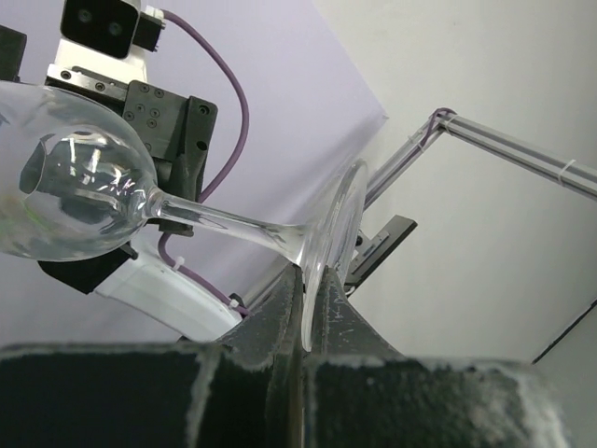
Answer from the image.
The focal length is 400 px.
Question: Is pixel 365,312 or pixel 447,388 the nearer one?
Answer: pixel 447,388

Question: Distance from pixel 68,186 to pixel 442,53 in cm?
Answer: 96.6

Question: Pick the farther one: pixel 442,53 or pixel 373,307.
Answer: pixel 373,307

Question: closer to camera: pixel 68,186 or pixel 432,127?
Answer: pixel 68,186

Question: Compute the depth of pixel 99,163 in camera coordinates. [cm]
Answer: 14.9

